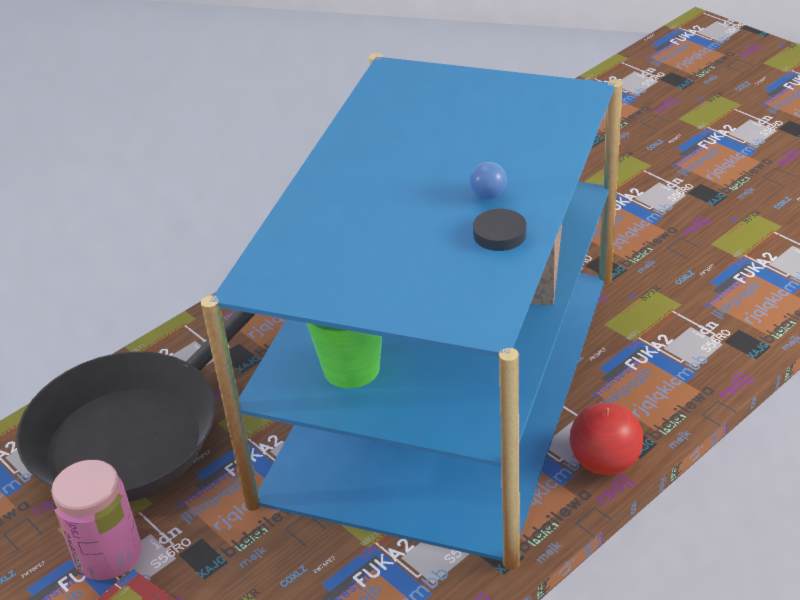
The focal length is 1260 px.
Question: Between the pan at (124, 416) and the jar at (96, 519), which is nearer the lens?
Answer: The jar.

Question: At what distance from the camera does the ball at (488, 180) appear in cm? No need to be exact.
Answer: Approx. 133 centimetres.

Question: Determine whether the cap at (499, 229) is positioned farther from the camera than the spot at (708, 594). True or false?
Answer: False.

